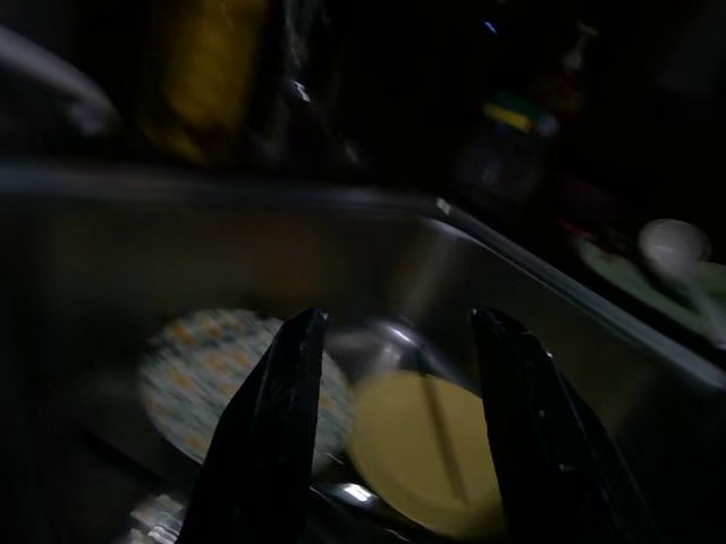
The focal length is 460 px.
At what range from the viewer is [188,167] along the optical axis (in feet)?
1.327

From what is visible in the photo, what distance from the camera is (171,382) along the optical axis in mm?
397

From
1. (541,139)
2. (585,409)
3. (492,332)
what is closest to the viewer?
(585,409)

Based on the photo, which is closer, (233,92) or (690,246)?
(233,92)

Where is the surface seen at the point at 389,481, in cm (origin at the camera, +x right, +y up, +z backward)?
(2.4, -20.8, -44.1)

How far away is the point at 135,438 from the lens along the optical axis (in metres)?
0.357

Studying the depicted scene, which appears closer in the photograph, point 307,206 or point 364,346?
point 307,206

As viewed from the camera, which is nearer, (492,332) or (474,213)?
(492,332)

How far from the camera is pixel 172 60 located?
0.388 meters

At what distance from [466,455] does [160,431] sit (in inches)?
12.53

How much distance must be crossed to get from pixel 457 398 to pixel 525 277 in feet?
0.559

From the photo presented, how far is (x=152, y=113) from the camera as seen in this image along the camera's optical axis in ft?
1.306

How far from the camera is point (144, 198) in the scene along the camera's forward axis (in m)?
0.367

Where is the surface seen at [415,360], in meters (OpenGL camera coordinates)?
(0.067, -0.127, -0.615)

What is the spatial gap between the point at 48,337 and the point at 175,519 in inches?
6.59

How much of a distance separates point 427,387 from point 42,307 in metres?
0.412

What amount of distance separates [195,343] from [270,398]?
39.5 centimetres

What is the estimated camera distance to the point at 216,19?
1.254 ft

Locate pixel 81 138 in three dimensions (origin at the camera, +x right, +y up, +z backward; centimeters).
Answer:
(-21.6, 9.6, -35.1)

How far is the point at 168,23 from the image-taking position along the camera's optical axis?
377mm

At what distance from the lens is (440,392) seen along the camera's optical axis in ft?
1.869

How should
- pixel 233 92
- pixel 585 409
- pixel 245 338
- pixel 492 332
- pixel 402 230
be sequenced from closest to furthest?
pixel 585 409 < pixel 492 332 < pixel 233 92 < pixel 245 338 < pixel 402 230

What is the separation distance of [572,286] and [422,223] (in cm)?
19.0
